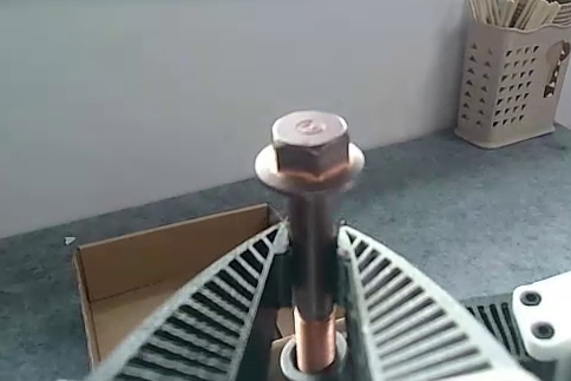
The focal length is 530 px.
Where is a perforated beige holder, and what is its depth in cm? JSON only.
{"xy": [513, 66], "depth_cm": 66.1}
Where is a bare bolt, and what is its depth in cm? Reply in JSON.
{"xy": [309, 139], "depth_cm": 9.8}
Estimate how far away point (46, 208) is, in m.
0.487
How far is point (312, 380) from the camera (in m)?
0.131
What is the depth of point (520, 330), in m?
0.142
